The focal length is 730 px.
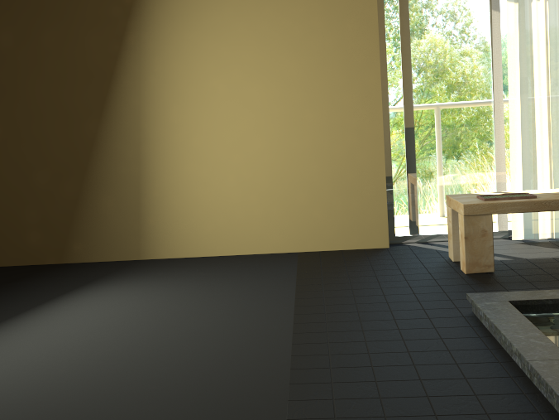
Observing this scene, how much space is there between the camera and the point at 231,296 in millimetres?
4003

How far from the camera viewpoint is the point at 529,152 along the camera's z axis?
504 centimetres

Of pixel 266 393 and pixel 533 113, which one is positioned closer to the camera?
pixel 266 393

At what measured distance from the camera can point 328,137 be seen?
5.10 m

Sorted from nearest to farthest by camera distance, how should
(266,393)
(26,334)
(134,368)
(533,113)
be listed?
1. (266,393)
2. (134,368)
3. (26,334)
4. (533,113)

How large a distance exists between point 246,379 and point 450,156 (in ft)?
9.97

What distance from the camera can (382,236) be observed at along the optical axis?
5177 mm

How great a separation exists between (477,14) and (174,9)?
6.93 feet

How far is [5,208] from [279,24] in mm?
2374

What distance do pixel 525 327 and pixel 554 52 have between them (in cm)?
268

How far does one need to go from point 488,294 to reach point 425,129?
2.04m

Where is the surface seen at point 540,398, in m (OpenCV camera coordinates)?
(0.83, 0.60, 2.42)

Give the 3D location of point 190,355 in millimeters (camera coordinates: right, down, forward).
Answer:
(-367, 598, 3029)

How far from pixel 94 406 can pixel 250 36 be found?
10.4 ft

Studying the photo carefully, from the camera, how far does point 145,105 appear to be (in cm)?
512

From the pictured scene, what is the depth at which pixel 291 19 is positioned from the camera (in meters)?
5.01

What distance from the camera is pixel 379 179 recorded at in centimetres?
513

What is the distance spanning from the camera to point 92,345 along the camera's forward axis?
3.25 metres

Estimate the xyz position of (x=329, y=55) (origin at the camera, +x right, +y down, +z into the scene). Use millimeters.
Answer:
(343, -1060, 5034)

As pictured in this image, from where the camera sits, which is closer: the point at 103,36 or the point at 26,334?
the point at 26,334

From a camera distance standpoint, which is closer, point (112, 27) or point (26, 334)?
point (26, 334)

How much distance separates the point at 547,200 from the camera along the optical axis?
4.16m

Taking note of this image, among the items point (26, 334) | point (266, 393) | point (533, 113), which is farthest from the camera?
point (533, 113)
